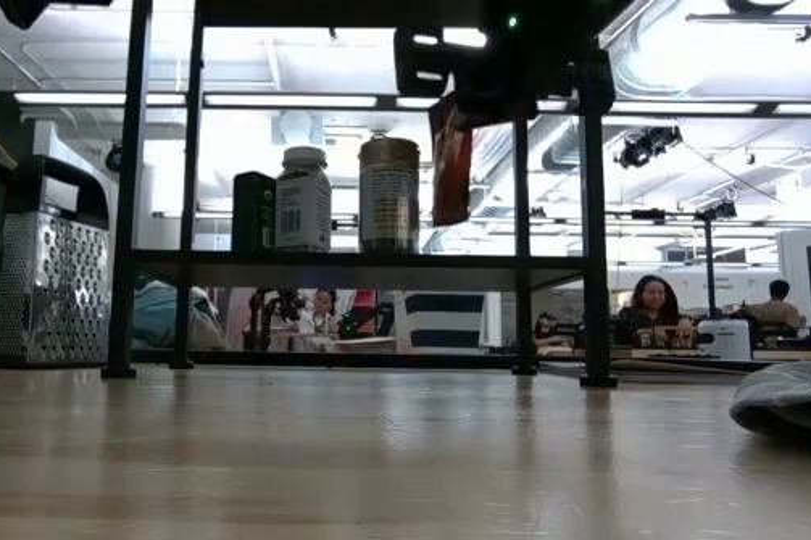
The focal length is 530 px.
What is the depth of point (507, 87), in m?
0.382
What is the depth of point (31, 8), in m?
0.429
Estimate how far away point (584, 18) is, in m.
0.317
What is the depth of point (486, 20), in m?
0.384
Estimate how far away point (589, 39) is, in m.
0.337
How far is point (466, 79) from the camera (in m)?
0.402
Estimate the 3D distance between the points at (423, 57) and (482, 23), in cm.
5.9
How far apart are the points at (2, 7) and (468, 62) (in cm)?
36.0
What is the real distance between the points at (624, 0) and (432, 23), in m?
0.126
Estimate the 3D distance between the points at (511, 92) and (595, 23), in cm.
7.6
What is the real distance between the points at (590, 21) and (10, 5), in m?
0.412
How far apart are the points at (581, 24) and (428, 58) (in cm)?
9.9
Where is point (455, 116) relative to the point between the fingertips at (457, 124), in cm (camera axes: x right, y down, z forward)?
-0.5, -0.3, -1.3
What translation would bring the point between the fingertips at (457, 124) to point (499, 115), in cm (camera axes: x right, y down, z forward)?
2.1, 1.0, -5.6
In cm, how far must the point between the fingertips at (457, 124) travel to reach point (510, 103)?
7.1
